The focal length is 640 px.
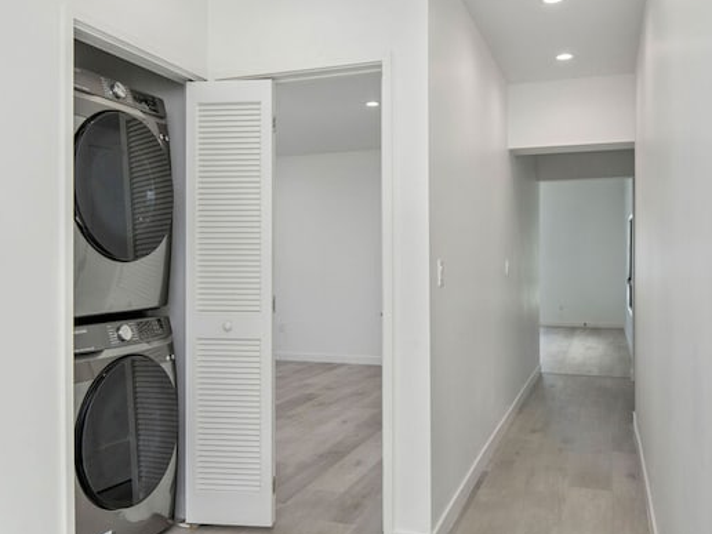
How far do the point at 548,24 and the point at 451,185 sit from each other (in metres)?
1.36

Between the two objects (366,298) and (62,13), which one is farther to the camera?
(366,298)

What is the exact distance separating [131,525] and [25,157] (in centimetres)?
159

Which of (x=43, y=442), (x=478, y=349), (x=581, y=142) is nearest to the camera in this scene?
(x=43, y=442)

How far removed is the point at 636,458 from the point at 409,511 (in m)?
2.06

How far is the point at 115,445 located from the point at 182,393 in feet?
1.62

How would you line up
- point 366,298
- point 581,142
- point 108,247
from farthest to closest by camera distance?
point 366,298 > point 581,142 > point 108,247

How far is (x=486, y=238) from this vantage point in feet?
13.7

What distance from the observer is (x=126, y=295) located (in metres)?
2.72

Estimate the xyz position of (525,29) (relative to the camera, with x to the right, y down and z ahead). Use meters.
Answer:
(1.03, -1.44, 3.86)

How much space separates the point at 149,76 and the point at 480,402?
2.63m

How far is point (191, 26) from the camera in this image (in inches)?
116

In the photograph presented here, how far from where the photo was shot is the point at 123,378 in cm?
266

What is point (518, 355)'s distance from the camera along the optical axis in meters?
5.50

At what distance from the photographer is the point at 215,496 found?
3030mm

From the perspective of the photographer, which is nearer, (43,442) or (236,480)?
(43,442)

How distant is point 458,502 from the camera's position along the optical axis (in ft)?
10.5

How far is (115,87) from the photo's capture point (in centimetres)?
266

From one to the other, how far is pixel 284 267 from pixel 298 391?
2359 mm

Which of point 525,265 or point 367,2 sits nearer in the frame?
point 367,2

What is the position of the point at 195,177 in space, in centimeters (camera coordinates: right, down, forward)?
(-77, -43, 304)

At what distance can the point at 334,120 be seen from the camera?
6.31 m

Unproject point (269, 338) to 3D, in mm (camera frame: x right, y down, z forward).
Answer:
(-408, 339, 3022)
